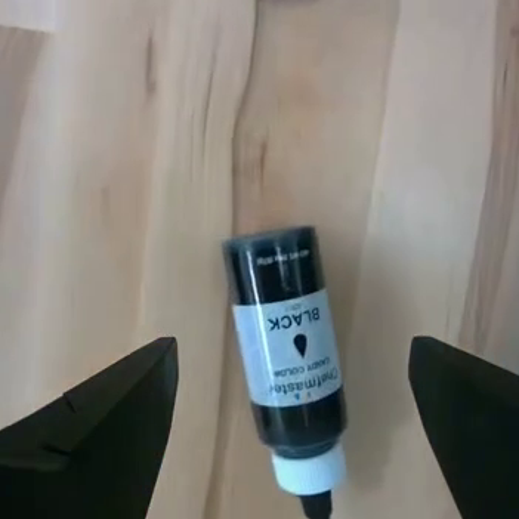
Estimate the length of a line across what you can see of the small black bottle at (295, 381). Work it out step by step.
Real size ≈ 3.4 cm
Opposite edges: (247, 390), (340, 373)
Size in pixels = sqrt((340 - 247)^2 + (390 - 373)^2) = 95 px
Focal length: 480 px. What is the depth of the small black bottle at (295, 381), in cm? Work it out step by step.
Depth = focal length * real size / size in pixels = 480 * 3.4 / 95 = 17.2 cm
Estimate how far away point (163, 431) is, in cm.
9.4
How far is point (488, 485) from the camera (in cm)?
7.8
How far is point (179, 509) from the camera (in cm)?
20.7
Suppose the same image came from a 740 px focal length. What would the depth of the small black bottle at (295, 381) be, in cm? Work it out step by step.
Depth = focal length * real size / size in pixels = 740 * 3.4 / 95 = 26.5 cm
